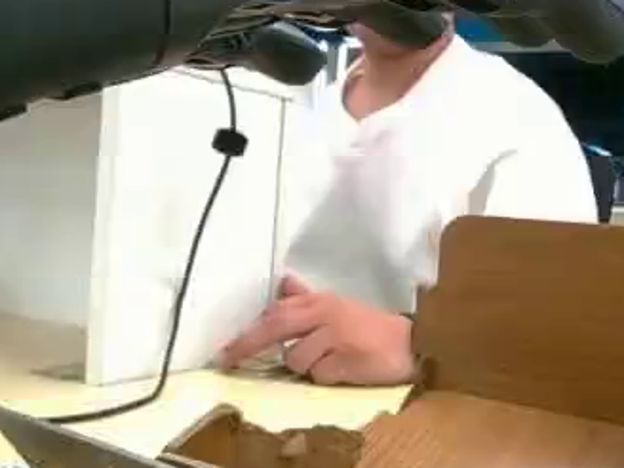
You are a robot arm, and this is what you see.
> I'd like the distance from the camera to the spot at pixel <503, 200>. (in m)
Depth: 0.772 meters.
> Estimate how far from the lens the spot at pixel <179, 86> is. (in m)
I'd say 0.592 meters.
> What depth does the camera see the spot at pixel <400, 269> at? (in m)
Estimated at 0.834 meters.
> How far is the spot at pixel <337, 309> beyond the spot at pixel <493, 461> as seen from the camera? (in m)
About 0.377 meters.
> Could you tell me how far apart the spot at pixel <400, 269> and the spot at pixel <179, 86> really are? (in m)
Estimated: 0.334 meters.
> How far away does the spot at pixel <463, 415> sit from the point where this was shot? (in m)
I'd say 0.248 meters.
> How far is the spot at pixel <455, 339> from me, looking through this camera? (in m)
Depth: 0.259 meters.
